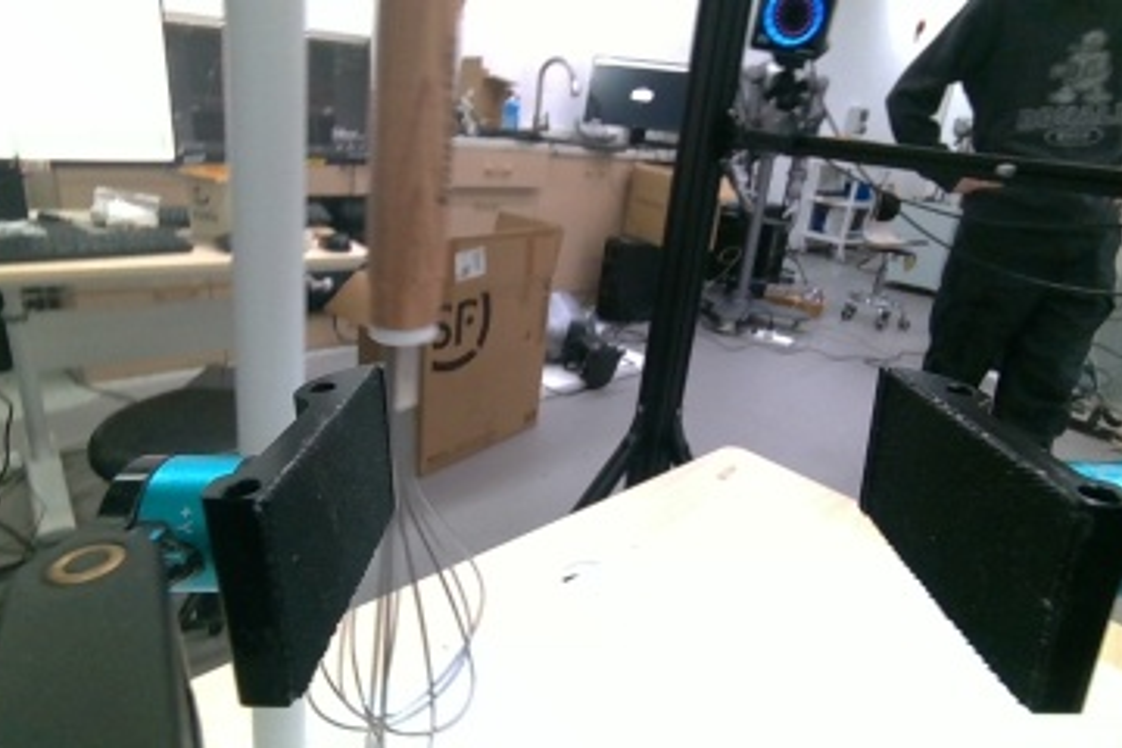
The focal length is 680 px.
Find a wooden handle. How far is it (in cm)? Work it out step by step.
Location: (434, 38)
Edge pixels: (373, 163), (448, 166)
Apparent size = √((448 - 373)² + (166 - 163)²) = 75 px
True size ≈ 1.9 cm
Distance from the camera = focal length × true size / apparent size = 680 × 1.9 / 75 = 17.2 cm
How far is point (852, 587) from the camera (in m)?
0.58
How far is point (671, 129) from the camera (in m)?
3.76
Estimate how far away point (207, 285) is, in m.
1.85
